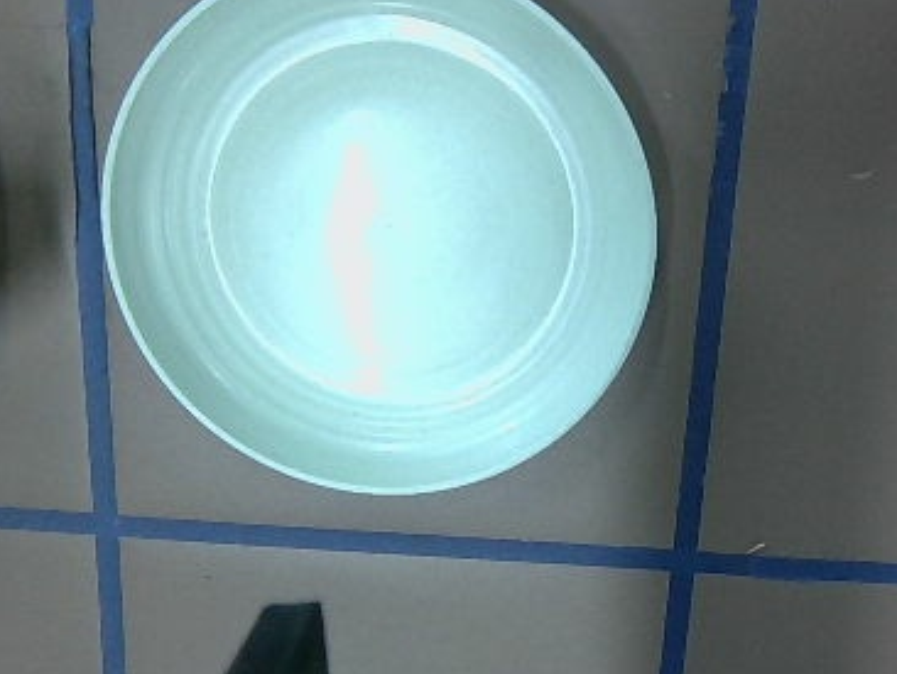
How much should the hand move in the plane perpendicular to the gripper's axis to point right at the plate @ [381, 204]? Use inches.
The offset is 3.7 inches to the left and 1.3 inches up.
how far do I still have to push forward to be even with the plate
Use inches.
Close to 10.8 inches.
